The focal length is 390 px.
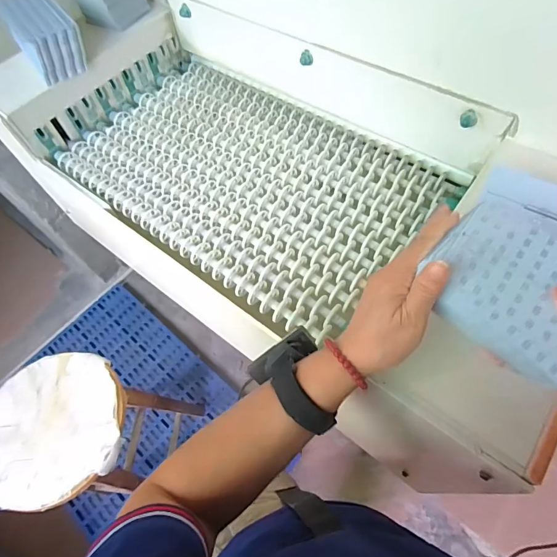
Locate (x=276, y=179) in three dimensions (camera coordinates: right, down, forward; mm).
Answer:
(-4, -178, 682)

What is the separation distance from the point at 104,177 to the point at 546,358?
2.351ft

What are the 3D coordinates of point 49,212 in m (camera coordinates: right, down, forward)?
(-0.749, -0.219, 1.260)

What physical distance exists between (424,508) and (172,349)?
1.01 meters

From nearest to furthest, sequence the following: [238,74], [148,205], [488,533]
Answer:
[148,205] < [238,74] < [488,533]

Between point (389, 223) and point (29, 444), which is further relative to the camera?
point (29, 444)

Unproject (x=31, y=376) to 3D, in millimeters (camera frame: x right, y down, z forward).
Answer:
(-519, 204, 821)

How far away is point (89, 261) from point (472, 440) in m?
1.51

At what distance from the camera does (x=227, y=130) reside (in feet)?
2.47

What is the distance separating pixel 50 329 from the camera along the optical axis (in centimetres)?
162.0

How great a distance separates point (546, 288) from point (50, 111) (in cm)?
82.0

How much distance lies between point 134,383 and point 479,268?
1.39m

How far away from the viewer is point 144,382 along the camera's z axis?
1.45m

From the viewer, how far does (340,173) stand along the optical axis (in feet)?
2.22

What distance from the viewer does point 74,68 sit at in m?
0.69

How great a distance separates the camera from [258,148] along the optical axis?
2.371 ft

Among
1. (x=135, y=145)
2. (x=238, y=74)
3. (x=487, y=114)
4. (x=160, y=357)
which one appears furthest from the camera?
(x=160, y=357)

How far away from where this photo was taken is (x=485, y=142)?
22.49 inches

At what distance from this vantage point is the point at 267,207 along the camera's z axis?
65.4 cm

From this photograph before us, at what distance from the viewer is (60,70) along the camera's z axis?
0.68m

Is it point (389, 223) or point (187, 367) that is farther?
point (187, 367)

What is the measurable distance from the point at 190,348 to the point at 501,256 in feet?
4.31

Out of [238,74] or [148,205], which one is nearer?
[148,205]
